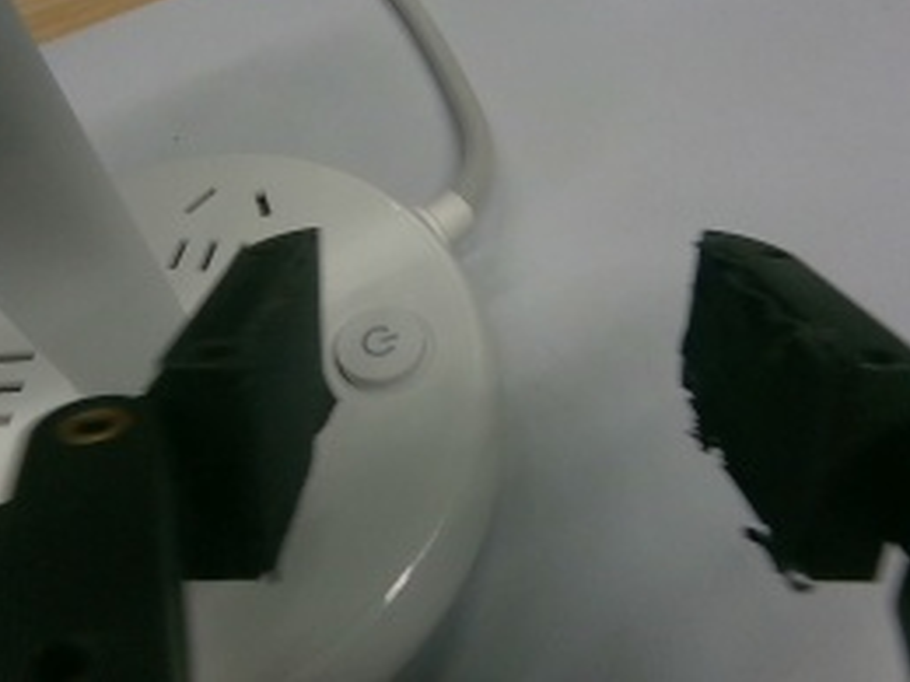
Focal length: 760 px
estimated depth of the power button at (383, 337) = 14 centimetres
